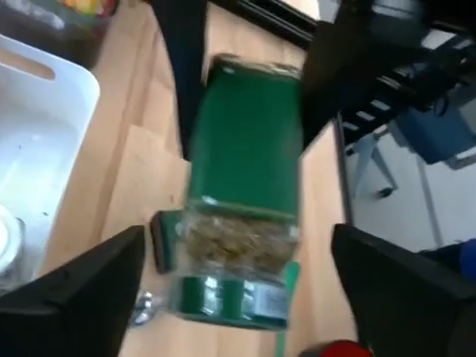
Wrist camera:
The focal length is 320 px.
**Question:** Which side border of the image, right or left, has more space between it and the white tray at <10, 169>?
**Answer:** right

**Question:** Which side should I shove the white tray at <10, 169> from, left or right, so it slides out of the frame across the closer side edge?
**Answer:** right

